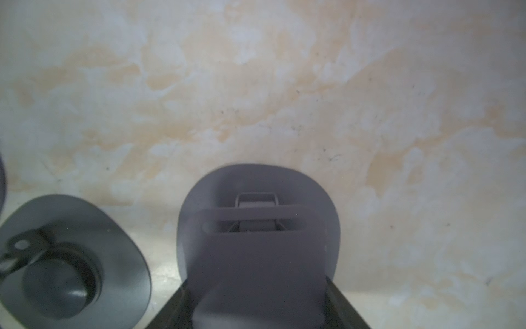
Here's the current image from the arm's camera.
<question>I want to point straight at the dark stand near (x=71, y=256). In my camera view, up or down?</question>
<answer>Up, in its own frame.</answer>
<question>How far are the fingers' ends from the grey stand near (x=256, y=180) in centimetres?</question>
<answer>4.8 cm.</answer>
<question>Relative to where the hand is now, is the dark stand near (x=71, y=256) left or right?</question>
<answer>Left for the dark stand near (x=71, y=256).</answer>
